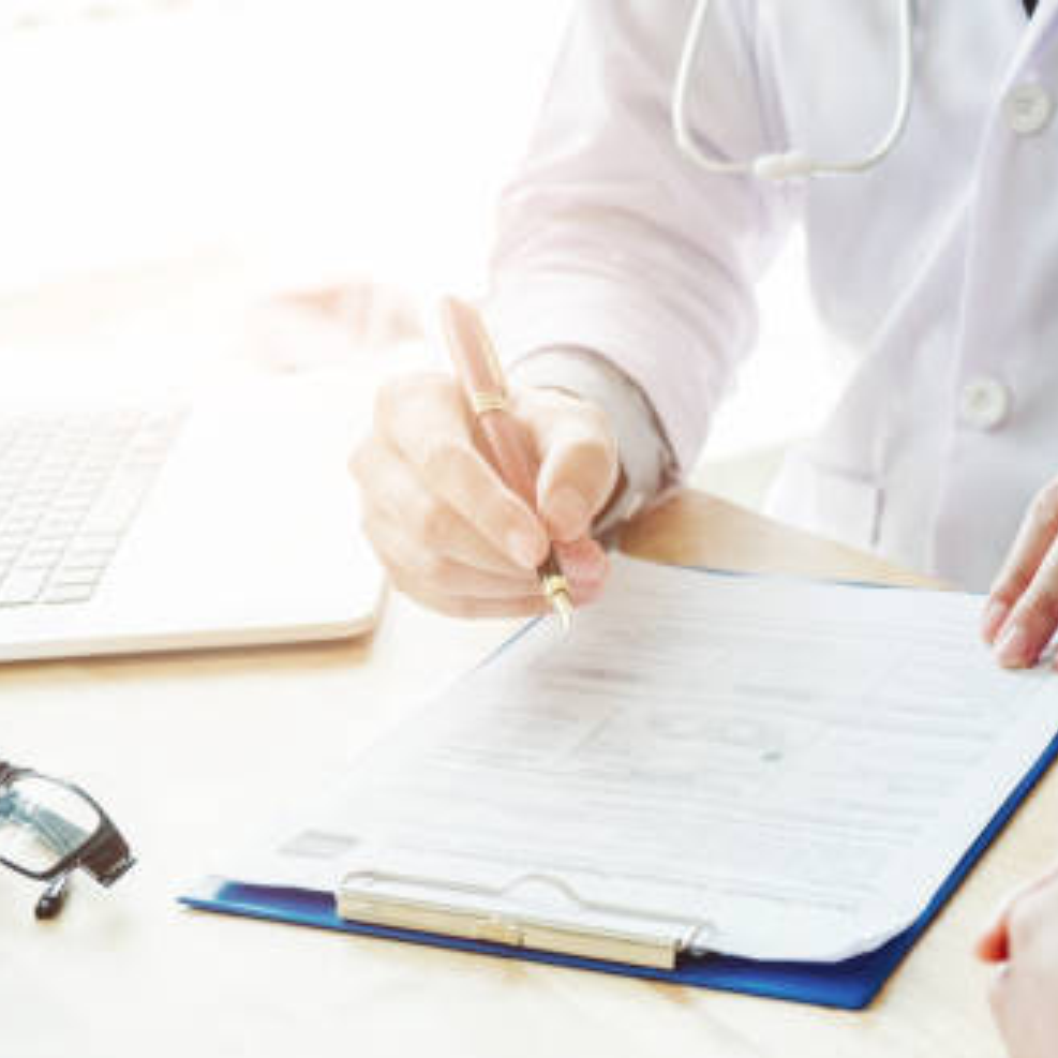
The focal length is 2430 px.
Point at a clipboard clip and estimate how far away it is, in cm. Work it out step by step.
Position in the image: (519, 918)
Edges: (336, 892), (696, 943)
Size in the image = sqrt((696 - 336)^2 + (943 - 892)^2) = 364 px
Actual size: about 11.4 cm
Distance from the camera = focal length * actual size / size in the image = 2430 * 11.4 / 364 = 76.1 cm
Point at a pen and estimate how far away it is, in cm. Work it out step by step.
Position in the image: (500, 429)
Edges: (451, 297), (570, 625)
Size in the image = sqrt((570 - 451)^2 + (625 - 297)^2) = 349 px
Actual size: about 13.7 cm
Distance from the camera = focal length * actual size / size in the image = 2430 * 13.7 / 349 = 95.4 cm
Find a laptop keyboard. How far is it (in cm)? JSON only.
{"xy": [43, 503], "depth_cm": 105.8}
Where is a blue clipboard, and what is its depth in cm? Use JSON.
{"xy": [702, 969], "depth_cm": 74.2}
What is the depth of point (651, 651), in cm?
91.4
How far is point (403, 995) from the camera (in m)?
0.750
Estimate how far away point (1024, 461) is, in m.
1.054
